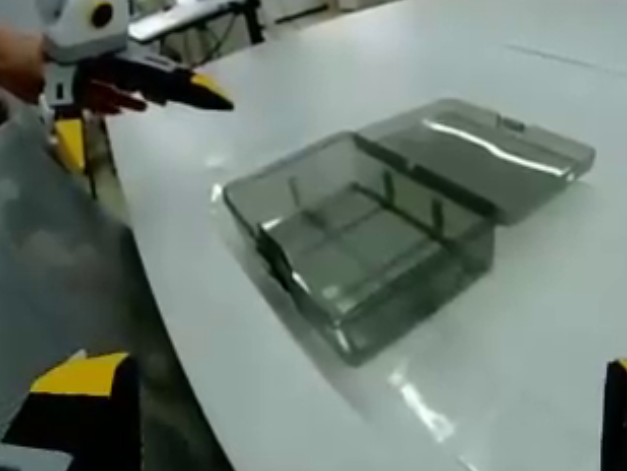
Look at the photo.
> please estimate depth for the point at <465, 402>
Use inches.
7.6 inches
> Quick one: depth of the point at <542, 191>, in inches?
10.1 inches
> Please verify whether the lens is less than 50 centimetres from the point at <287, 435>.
Yes
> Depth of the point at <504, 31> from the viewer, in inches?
24.9 inches
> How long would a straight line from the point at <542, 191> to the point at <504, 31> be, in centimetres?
52.7 centimetres
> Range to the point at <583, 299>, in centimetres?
21.4 centimetres
